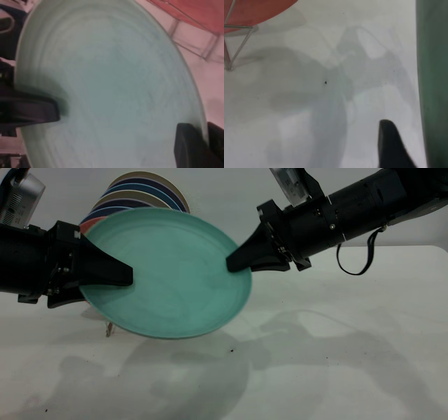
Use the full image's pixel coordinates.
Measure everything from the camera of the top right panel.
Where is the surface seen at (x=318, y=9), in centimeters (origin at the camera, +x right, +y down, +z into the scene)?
(-3.3, -13.3, 37.1)

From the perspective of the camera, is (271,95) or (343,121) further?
(343,121)

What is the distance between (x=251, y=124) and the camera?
0.250 meters

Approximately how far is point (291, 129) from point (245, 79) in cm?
8.5

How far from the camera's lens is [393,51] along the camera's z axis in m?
0.516

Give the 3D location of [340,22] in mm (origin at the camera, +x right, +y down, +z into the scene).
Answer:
(5, -120, 404)

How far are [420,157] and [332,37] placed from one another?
1.105 ft

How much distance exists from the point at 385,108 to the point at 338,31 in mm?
183

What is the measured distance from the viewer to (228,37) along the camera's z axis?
25.3cm

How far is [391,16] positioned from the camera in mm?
552

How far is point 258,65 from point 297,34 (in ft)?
0.277

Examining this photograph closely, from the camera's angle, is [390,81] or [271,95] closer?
[271,95]

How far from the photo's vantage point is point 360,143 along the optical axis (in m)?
0.369

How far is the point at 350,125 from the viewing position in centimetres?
36.3

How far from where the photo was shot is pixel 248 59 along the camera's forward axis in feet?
0.868

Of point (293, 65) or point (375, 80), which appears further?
point (375, 80)

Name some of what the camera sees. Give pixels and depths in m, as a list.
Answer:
- plate [262, 9]: 0.237 m

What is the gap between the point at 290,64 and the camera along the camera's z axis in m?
0.306
